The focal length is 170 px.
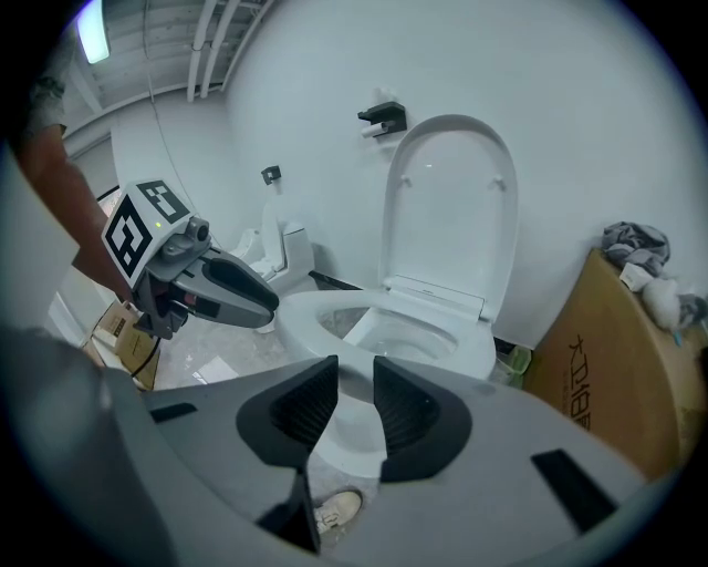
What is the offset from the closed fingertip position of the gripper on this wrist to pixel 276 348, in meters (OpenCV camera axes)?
(-0.548, 0.439, 0.921)

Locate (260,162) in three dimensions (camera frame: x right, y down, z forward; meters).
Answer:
(-0.990, -1.165, 1.380)

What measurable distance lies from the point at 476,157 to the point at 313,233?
4.038 ft

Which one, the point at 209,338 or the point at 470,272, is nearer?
the point at 470,272

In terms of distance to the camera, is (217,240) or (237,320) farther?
(217,240)

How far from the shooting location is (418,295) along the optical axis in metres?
0.538

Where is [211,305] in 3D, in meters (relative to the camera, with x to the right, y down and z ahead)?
(-0.135, 0.027, 0.126)

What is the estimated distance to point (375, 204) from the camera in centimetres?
84.3

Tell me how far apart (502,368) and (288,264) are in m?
1.426

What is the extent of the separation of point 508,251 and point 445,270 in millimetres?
193

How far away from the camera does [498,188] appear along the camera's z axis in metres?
0.318

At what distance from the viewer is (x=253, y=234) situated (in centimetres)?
154.1

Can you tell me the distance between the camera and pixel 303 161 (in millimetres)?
1012

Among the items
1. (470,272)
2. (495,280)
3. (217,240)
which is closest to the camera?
(495,280)

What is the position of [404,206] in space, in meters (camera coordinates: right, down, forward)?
(0.150, -0.223, 0.503)

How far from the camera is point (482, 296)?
1.423 feet

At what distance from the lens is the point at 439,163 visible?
389 millimetres

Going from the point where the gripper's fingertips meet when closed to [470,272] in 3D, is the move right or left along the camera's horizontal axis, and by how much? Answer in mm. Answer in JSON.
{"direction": "right", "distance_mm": 341}

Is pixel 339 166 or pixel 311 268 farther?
pixel 311 268

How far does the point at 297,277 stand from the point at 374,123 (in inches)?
40.66

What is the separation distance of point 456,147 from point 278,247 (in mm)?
1082

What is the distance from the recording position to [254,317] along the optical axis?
15.4 centimetres

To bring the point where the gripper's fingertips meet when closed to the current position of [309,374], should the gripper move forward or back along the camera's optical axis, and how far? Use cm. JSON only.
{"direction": "back", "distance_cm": 2.6}

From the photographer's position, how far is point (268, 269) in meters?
1.050

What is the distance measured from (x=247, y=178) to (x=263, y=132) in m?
0.868

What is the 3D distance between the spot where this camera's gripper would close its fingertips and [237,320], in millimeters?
121

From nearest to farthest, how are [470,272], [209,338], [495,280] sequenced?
[495,280] < [470,272] < [209,338]
